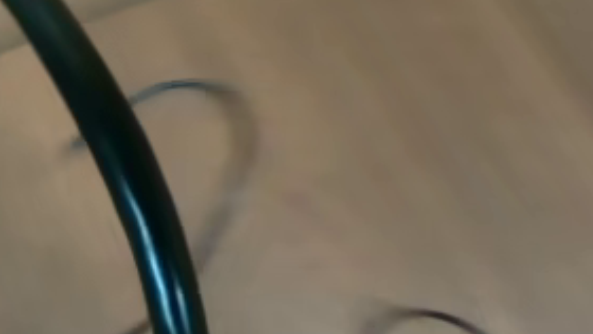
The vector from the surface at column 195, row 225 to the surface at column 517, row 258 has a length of 246 mm.
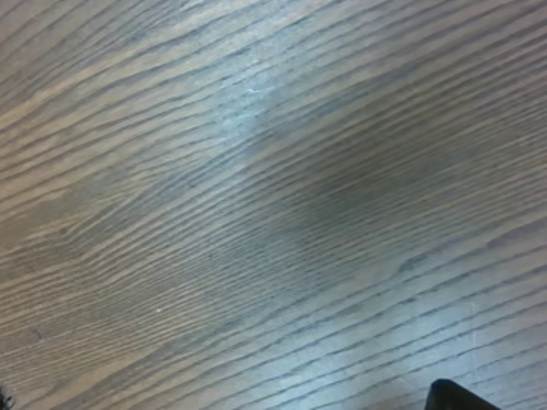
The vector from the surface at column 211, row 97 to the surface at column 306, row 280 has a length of 112 mm.
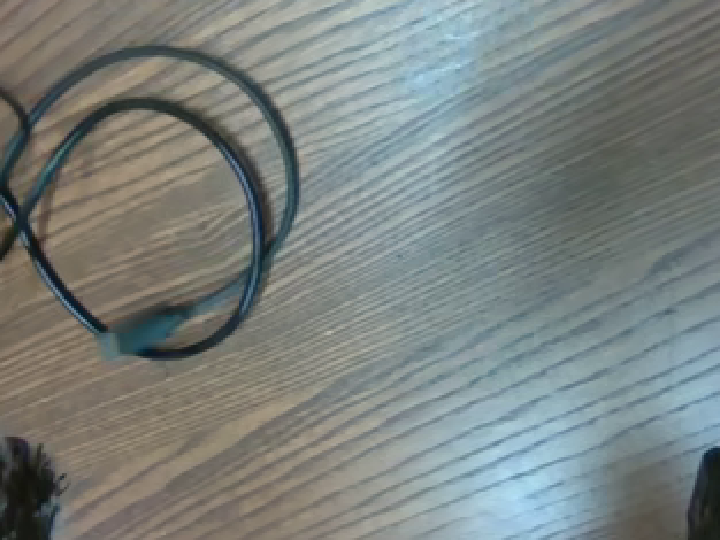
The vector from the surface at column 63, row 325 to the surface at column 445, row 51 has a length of 225 mm.
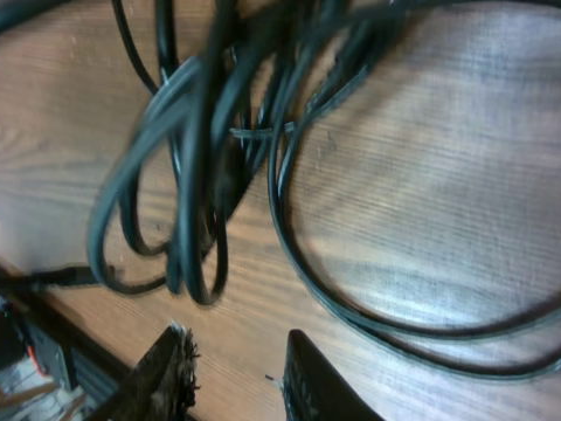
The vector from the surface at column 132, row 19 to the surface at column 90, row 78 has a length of 62 mm.
